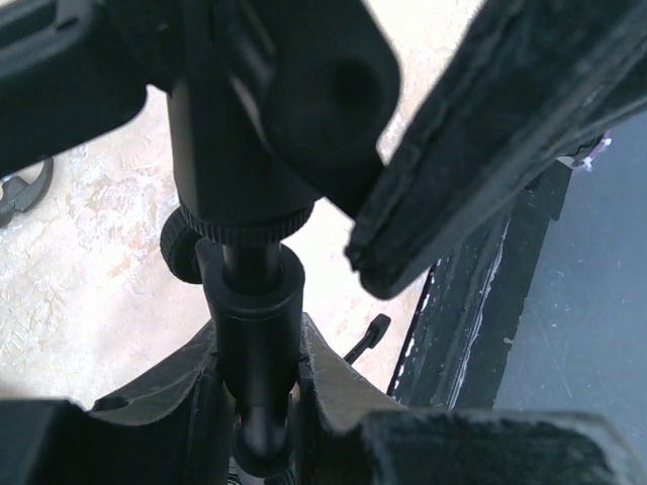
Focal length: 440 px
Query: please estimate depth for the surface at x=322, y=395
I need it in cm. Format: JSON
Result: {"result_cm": 7.7}
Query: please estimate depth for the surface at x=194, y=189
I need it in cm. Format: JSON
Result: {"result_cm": 6.7}
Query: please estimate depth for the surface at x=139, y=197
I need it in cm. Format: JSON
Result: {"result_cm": 33.7}
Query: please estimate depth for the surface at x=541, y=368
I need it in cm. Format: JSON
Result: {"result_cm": 47.1}
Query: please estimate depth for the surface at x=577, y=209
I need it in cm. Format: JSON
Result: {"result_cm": 50.8}
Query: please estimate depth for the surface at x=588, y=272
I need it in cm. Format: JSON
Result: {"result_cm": 50.7}
